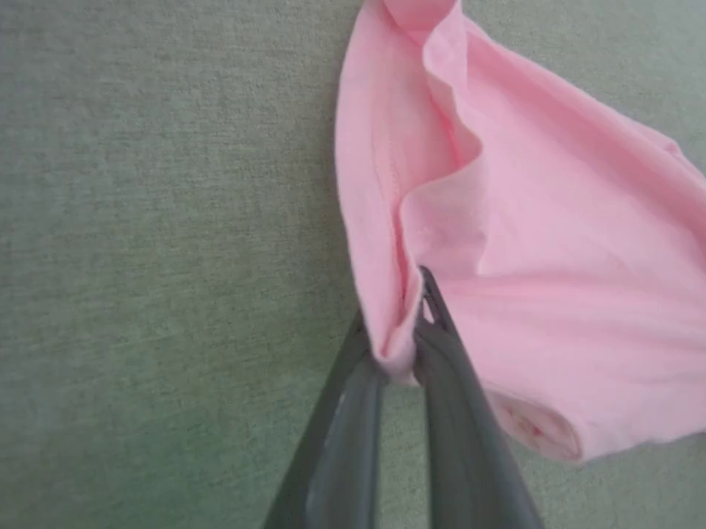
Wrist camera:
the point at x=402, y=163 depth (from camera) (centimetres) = 13
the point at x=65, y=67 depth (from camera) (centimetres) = 11
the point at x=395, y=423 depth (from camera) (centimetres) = 13
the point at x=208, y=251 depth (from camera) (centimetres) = 11
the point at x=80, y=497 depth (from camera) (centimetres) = 10
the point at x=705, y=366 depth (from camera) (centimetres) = 17
